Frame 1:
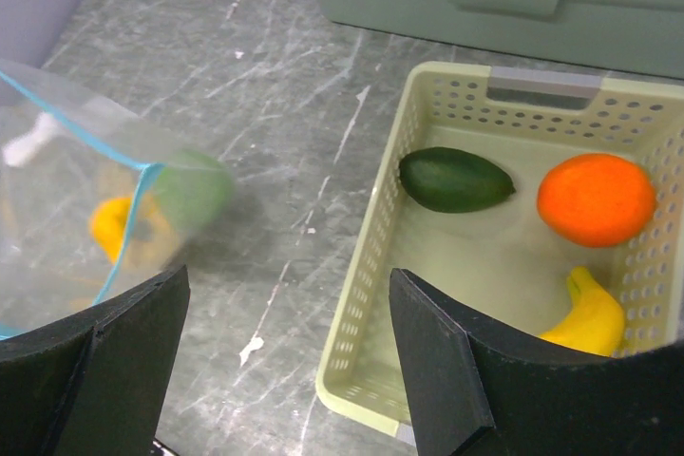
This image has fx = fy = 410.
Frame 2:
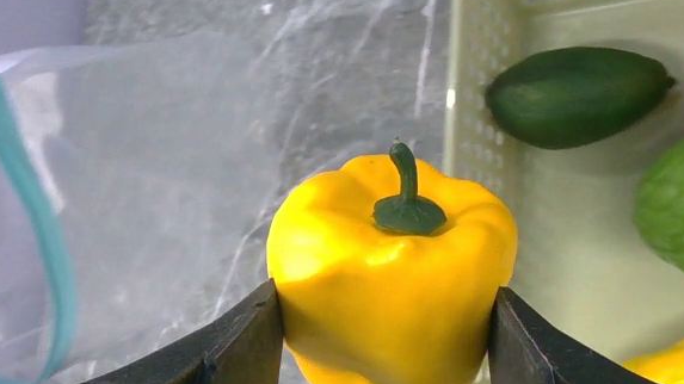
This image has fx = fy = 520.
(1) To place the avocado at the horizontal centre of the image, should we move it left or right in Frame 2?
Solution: left
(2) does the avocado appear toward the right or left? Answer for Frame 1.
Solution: right
